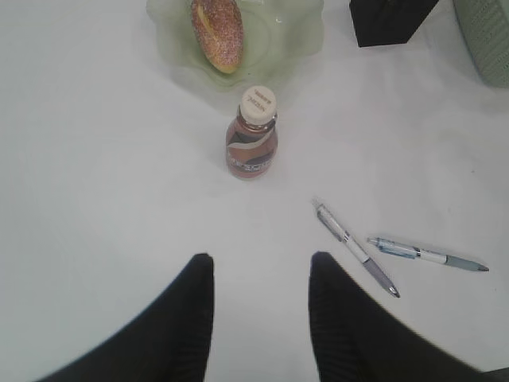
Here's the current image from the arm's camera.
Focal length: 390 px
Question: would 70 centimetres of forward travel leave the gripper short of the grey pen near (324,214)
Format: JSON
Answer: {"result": false}

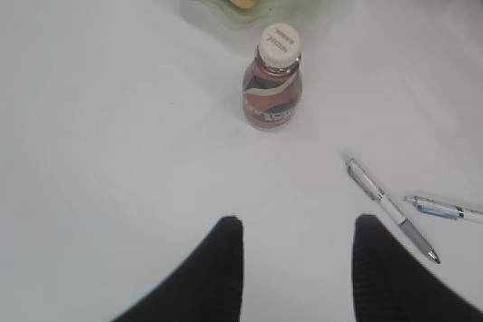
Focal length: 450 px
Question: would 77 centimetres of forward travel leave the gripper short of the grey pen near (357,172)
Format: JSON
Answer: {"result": false}

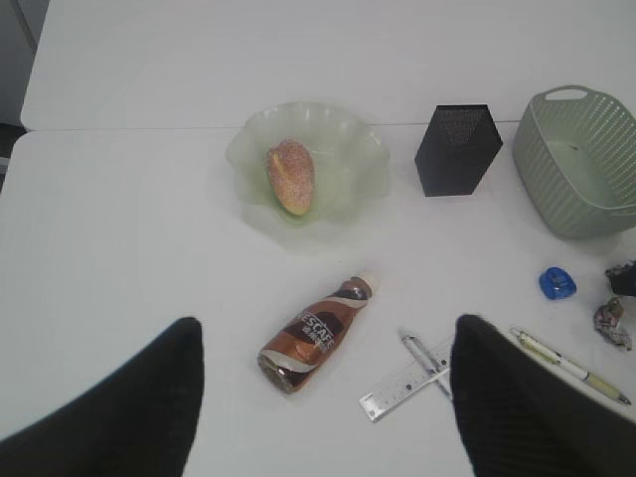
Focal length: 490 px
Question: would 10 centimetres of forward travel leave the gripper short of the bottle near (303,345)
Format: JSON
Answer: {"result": true}

